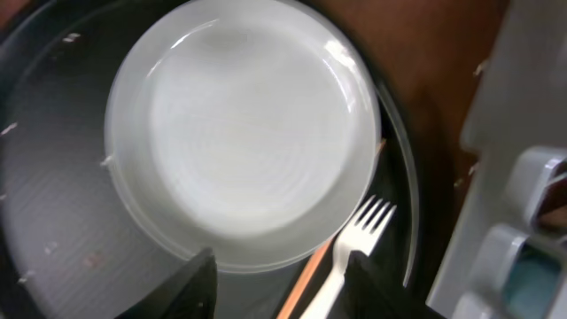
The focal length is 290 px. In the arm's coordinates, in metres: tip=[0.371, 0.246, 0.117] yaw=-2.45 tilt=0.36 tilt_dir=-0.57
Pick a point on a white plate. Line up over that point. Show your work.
White plate: at (243, 119)
Where the gripper would land: (300, 192)
Gap right in the image ≈ -0.043 m
Gap up in the image ≈ 0.054 m
Image right, in the arm's axes = (cos(yaw), sin(yaw)) = (cos(-2.45), sin(-2.45)) = (-0.770, -0.638)
Image up, in the arm's axes = (-sin(yaw), cos(yaw)) = (0.638, -0.770)
Move = gap right × image right + gap up × image up = -0.043 × (-0.770, -0.638) + 0.054 × (0.638, -0.770) = (0.068, -0.014) m
New position = tip + move = (0.371, 0.246) + (0.068, -0.014) = (0.439, 0.232) m
Length of the move = √(0.068² + (-0.014)²) = 0.069 m
Lined up already (within 0.02 m)? 0.069 ≥ 0.02, so no
